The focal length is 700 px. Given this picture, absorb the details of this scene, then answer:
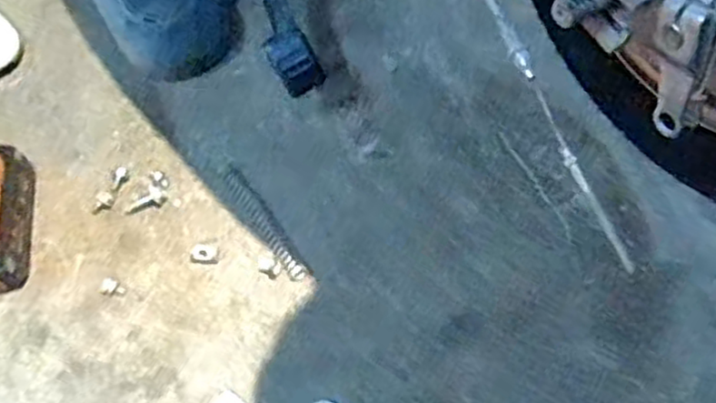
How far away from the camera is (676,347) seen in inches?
20.30

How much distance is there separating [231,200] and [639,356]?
348mm

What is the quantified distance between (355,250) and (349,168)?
0.251 ft

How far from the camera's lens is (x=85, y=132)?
24.48 inches

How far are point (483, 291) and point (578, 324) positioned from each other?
78mm

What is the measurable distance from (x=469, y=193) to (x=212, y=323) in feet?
0.751

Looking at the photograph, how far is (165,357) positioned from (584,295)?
322mm

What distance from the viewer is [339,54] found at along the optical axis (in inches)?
25.34

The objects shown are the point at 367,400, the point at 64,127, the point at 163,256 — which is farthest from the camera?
the point at 64,127

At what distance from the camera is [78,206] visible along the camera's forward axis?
1.931ft

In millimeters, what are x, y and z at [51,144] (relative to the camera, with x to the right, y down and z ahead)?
(-254, -47, 618)

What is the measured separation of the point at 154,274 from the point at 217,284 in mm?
49

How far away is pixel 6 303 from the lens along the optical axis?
1.843 ft

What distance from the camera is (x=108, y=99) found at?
63.2 cm

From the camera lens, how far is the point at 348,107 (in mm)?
623

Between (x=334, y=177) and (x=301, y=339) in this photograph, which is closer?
(x=301, y=339)

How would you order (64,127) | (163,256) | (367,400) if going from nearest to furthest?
(367,400)
(163,256)
(64,127)

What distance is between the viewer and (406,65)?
0.637 metres

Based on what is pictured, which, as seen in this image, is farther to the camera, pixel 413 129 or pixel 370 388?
pixel 413 129

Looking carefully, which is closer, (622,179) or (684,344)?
(684,344)

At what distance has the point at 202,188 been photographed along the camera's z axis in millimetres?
591

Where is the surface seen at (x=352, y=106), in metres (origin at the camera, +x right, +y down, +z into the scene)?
(-0.004, -0.083, 0.623)

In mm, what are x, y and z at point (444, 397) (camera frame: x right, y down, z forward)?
(65, 146, 510)
